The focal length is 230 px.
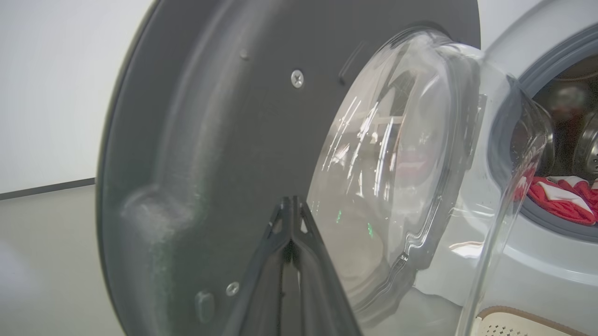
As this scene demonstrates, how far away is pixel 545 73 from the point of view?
0.970 feet

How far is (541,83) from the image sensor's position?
0.303 meters

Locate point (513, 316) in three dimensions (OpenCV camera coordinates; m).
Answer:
(0.403, 0.290, 0.399)

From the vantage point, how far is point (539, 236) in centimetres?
38.1

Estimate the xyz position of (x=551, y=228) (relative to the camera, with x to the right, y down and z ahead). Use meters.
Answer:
(0.432, 0.114, 0.364)

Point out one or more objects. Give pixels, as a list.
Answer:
- white wall (47, 94)

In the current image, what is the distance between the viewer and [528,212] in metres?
0.377

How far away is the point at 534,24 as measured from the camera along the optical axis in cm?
28.1

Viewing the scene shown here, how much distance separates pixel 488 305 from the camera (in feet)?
1.539

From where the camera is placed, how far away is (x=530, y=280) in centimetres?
40.1

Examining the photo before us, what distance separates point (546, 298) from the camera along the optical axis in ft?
1.291
